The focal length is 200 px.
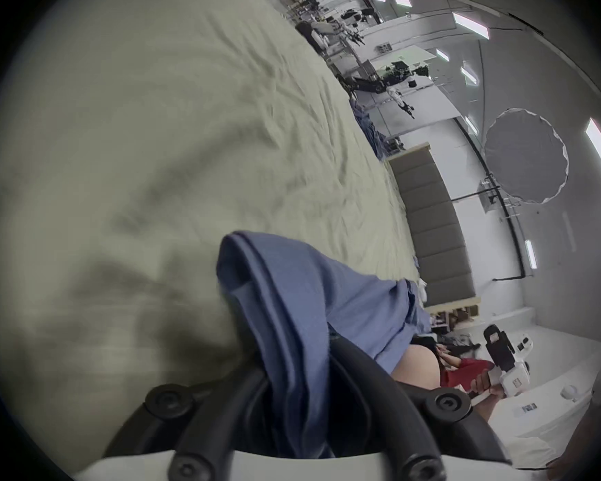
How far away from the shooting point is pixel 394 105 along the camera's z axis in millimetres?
2668

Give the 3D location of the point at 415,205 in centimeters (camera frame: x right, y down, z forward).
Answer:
(78.4, -24.0, 117.5)

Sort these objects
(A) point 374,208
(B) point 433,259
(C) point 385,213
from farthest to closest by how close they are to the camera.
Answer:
(B) point 433,259 → (C) point 385,213 → (A) point 374,208

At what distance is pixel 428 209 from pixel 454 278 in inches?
18.92

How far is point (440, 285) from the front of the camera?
97.4 cm

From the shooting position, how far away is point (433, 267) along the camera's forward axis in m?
1.026

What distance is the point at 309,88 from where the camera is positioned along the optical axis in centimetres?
27.3

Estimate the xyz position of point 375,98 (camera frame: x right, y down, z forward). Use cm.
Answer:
(142.9, -277.0, 295.7)

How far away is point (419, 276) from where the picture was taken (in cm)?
106.3

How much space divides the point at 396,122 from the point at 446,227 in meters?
2.502

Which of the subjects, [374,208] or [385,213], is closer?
[374,208]

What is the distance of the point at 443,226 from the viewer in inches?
40.38

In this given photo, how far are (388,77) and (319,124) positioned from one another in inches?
112.35

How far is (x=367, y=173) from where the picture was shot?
0.440 m

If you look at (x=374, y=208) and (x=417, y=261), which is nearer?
(x=374, y=208)

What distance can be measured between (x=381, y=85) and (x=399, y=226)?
251.3 cm

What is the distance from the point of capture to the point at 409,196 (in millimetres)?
1209

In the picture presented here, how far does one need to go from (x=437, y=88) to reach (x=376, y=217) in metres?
3.863

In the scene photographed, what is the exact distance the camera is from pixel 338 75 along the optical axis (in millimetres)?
2035

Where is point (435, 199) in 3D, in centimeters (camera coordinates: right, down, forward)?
(90.4, -27.5, 108.5)

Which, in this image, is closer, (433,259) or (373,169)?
(373,169)

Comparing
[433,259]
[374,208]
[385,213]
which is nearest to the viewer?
[374,208]

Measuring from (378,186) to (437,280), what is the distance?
2.867 feet
